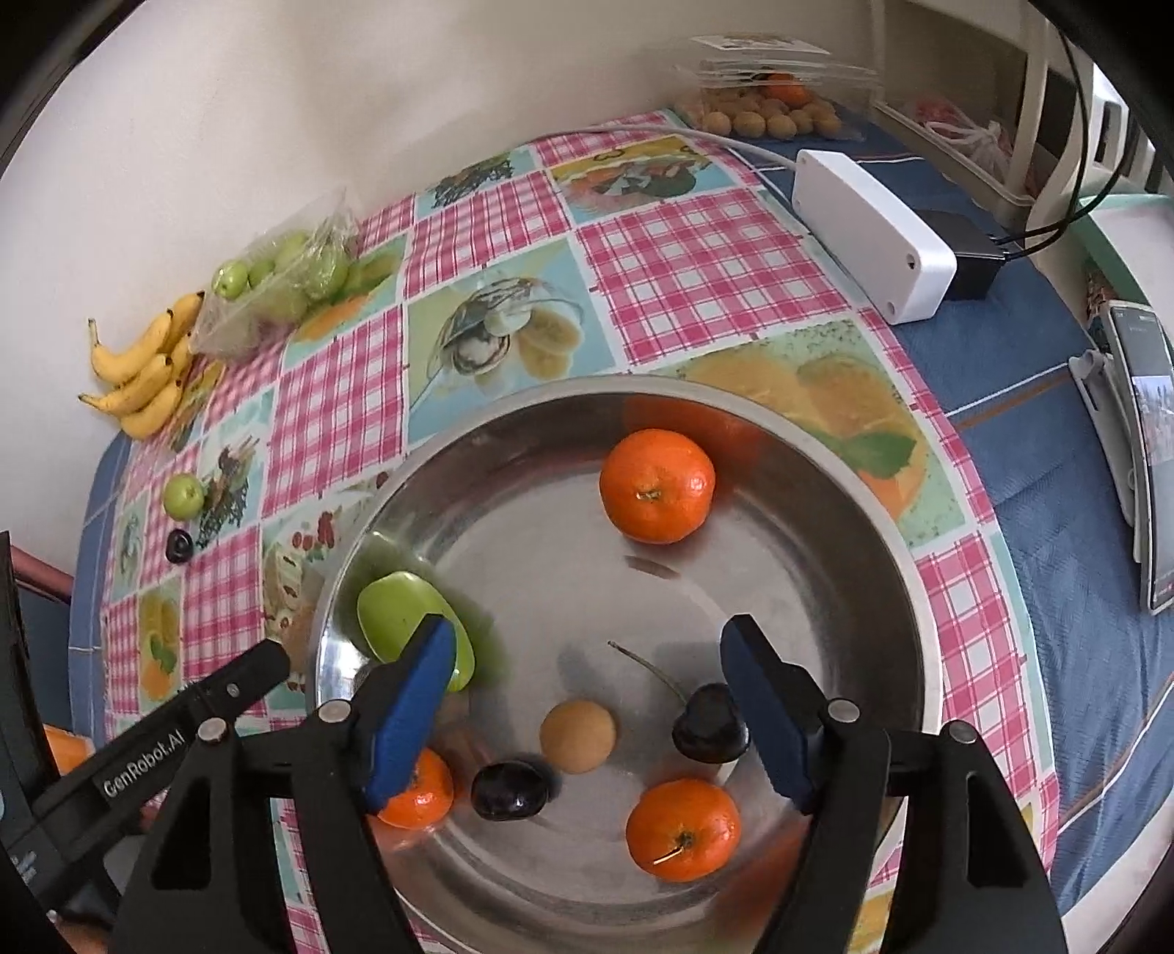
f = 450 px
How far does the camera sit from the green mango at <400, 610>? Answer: 0.15m
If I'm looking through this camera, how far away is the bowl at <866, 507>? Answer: 0.12m
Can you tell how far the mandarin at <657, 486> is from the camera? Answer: 0.14m
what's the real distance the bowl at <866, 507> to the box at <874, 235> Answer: 0.15m
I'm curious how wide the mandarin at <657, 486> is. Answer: 0.04m
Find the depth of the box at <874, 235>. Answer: 0.16m
